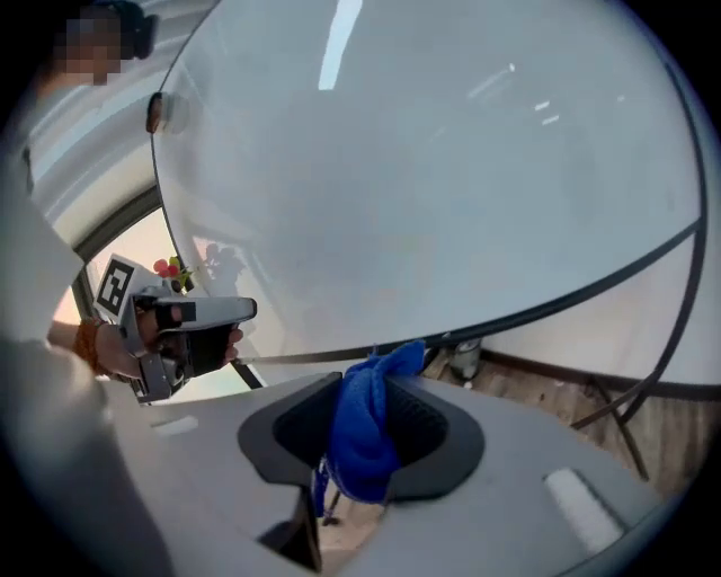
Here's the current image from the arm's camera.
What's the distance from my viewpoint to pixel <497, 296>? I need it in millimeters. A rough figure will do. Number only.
148
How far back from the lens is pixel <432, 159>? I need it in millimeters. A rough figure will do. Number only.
126
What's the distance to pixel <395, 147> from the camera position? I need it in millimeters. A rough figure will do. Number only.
130
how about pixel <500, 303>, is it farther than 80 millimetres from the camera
yes
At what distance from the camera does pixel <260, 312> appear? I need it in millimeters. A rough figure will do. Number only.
277
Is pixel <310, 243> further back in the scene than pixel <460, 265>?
yes
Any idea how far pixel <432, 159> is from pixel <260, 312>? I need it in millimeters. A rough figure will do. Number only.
327
